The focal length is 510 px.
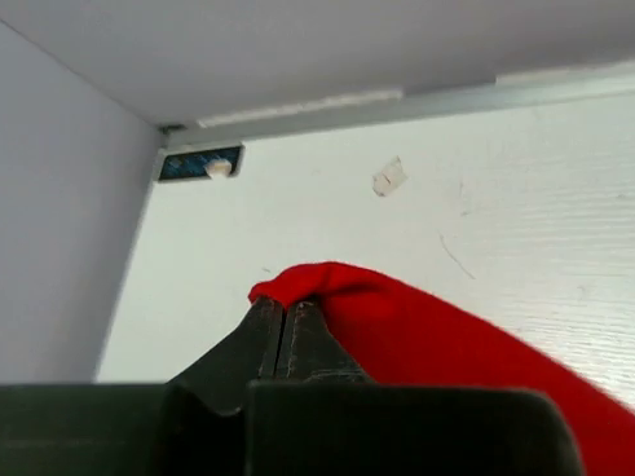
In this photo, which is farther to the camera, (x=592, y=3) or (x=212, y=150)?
(x=212, y=150)

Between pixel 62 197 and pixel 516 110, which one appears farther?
pixel 62 197

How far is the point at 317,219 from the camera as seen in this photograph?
0.410m

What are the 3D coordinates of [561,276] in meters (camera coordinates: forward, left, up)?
(0.307, -0.147, -0.023)

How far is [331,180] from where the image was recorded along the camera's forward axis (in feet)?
1.369

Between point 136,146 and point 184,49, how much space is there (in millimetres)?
164

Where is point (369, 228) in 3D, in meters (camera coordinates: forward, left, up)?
(0.384, -0.039, 0.007)

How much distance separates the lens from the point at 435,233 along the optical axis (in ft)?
1.170

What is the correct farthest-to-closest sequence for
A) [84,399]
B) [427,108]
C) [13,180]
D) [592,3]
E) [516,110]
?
[13,180] > [427,108] > [516,110] > [592,3] > [84,399]

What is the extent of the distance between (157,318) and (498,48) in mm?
356

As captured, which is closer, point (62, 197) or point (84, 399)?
point (84, 399)

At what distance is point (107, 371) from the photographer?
0.463 metres

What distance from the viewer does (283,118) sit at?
0.470m

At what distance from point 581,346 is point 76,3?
43.6 centimetres

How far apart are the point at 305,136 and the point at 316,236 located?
99 millimetres

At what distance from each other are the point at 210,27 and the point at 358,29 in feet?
0.390

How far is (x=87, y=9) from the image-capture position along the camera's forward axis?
40.5 cm

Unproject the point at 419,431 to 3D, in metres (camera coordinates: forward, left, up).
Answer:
(0.033, -0.007, -0.012)

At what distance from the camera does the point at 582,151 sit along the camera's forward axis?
0.327 metres

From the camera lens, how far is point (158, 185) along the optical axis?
0.526 m

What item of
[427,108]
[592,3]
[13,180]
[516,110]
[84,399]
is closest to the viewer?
[84,399]

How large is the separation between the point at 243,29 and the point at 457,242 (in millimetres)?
229

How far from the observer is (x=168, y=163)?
1.738 ft
